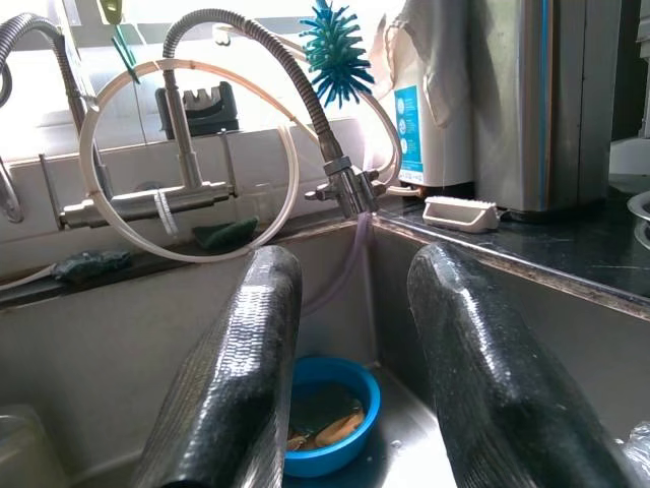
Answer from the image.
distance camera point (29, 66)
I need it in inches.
17.3 in
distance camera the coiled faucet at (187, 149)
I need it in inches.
18.0 in
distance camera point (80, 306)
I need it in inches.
17.0 in
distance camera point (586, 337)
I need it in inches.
10.7 in
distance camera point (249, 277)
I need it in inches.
3.1 in
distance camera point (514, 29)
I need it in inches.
14.7 in
